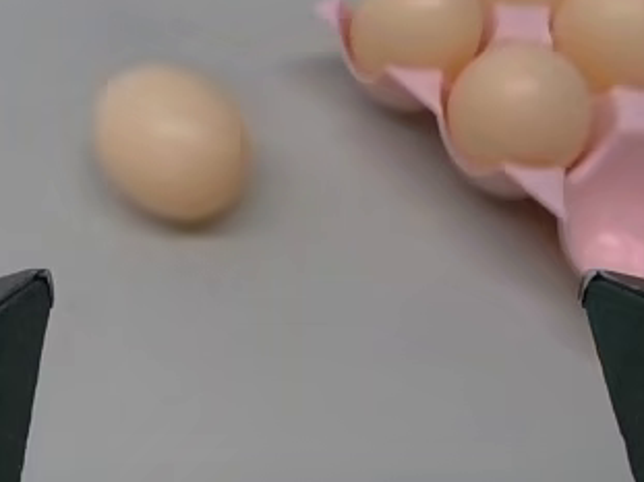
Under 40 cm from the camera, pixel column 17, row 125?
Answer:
yes
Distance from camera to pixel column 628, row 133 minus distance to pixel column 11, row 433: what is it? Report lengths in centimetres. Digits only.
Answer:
14.5
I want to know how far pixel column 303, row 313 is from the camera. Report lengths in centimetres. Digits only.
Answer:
21.1
